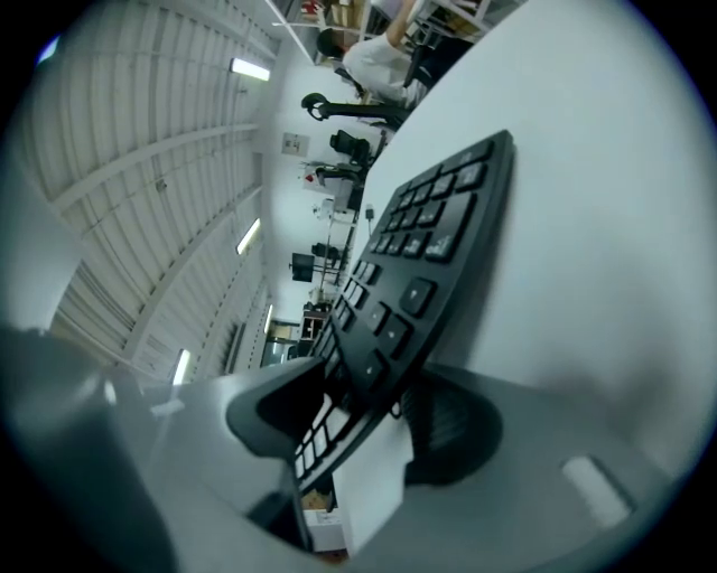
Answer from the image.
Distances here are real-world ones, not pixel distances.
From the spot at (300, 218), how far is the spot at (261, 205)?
116.0 cm
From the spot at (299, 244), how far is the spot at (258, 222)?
148.4 cm
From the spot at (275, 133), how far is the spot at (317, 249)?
321.6 cm
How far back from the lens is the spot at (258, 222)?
363.2 cm
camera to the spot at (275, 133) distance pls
268.5 cm
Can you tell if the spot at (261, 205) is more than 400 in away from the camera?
no
